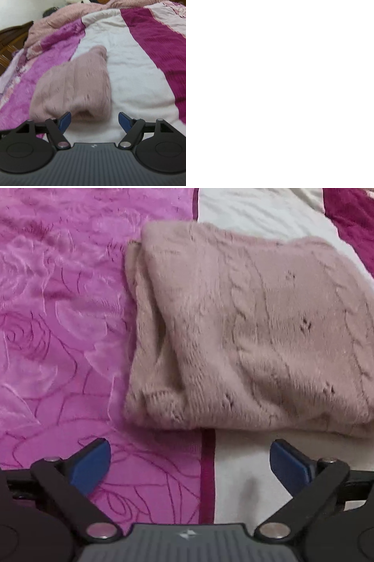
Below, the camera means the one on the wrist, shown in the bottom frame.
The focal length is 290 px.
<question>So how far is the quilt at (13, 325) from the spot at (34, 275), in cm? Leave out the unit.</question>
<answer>6.3</answer>
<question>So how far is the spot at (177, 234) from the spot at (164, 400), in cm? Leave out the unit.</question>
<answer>15.4</answer>
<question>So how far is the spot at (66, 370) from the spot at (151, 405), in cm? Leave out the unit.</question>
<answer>7.3</answer>
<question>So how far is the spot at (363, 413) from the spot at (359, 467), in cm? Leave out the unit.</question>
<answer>6.1</answer>
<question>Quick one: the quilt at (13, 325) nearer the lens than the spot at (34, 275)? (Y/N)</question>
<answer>Y</answer>
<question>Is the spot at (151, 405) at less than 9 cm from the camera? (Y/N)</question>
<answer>N</answer>
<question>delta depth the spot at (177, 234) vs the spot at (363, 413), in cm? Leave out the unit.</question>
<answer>7.2</answer>
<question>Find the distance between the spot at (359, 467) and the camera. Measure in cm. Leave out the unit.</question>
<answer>18.9</answer>
